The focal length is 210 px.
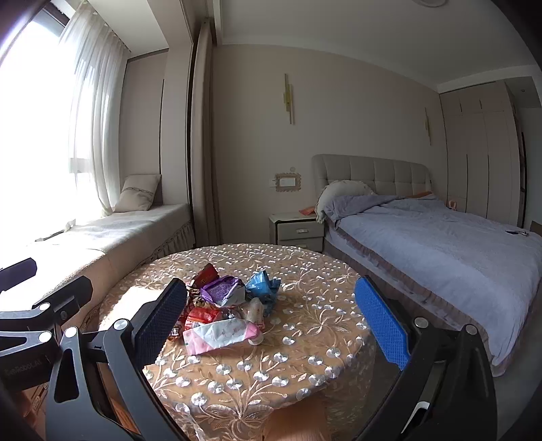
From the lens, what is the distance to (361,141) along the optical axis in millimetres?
2192

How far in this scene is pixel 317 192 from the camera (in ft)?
6.919

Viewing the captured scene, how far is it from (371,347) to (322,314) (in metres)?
0.132

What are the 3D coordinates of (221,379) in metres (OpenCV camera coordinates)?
(-0.075, 0.242, 0.250)

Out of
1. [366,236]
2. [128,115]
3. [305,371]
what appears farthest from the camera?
[128,115]

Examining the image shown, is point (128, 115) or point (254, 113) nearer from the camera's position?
point (128, 115)

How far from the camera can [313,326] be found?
37.7 cm

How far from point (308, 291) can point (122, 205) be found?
159.3 cm

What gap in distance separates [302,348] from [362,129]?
2.514m

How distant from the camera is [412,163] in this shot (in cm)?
231.0

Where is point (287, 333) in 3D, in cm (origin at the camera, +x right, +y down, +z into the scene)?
(3.4, 21.4, 36.5)

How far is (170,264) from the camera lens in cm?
69.8

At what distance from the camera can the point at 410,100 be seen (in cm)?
215.9

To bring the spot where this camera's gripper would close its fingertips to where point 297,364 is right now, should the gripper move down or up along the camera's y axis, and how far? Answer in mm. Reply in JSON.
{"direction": "down", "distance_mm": 193}

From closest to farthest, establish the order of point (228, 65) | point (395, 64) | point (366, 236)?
point (366, 236)
point (228, 65)
point (395, 64)

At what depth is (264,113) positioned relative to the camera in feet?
6.480

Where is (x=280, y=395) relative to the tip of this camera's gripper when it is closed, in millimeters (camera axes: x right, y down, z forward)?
(14, 204, 88)

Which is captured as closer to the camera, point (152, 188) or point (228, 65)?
point (152, 188)

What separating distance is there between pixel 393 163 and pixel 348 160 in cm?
69.8

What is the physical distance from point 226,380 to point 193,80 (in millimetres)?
1960

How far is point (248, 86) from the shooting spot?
6.174 ft

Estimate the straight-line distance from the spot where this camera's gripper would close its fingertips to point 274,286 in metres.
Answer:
0.334

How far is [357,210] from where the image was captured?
1713 mm

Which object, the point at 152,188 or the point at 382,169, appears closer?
the point at 152,188

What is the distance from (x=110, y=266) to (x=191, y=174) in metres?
1.196

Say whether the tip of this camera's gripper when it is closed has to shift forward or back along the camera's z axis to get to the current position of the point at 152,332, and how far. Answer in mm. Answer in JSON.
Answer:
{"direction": "back", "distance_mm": 60}

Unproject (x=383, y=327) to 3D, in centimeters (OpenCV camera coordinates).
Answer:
(5.1, 4.7, 7.6)
